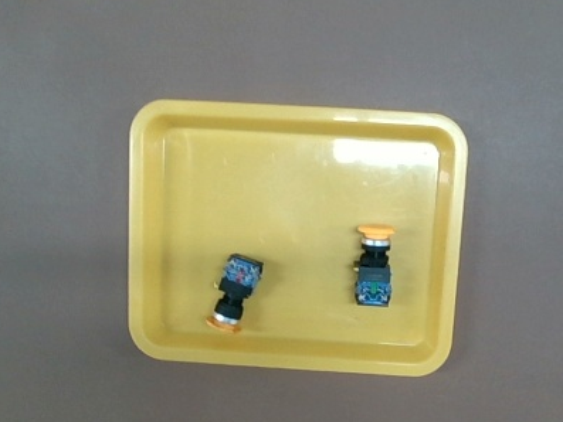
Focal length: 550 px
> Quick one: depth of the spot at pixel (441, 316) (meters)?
About 0.532 m.
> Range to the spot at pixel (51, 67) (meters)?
About 0.604 m from the camera.
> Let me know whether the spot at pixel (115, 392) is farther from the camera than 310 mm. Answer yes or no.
yes
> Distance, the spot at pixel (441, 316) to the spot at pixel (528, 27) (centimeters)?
I get 29.7 cm.
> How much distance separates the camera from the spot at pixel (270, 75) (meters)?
0.571 m, roughly.
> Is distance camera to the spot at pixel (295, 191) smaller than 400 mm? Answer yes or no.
no
